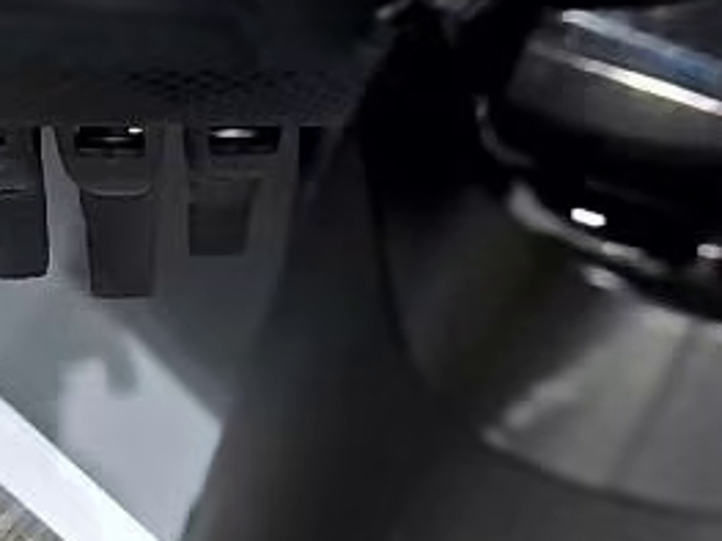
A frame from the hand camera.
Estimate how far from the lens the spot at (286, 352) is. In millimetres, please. Around 87 millimeters.
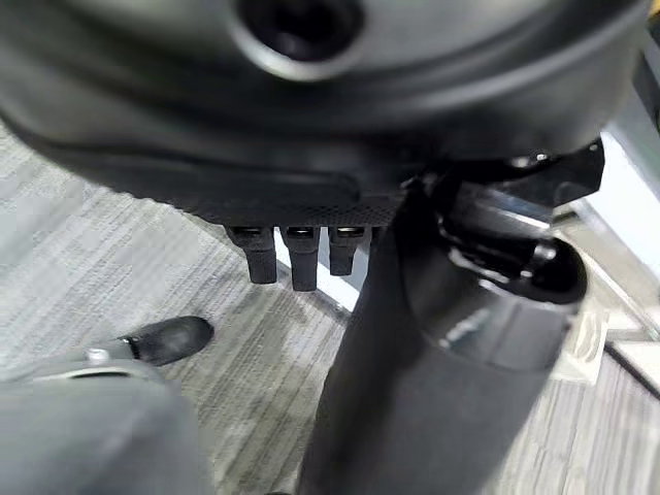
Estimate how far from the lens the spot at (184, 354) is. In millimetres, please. Around 484 millimeters.
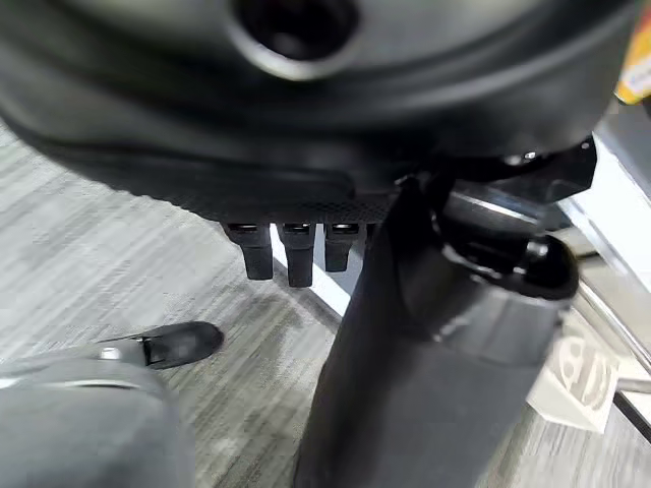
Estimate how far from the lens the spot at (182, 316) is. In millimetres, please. Around 519 millimeters.
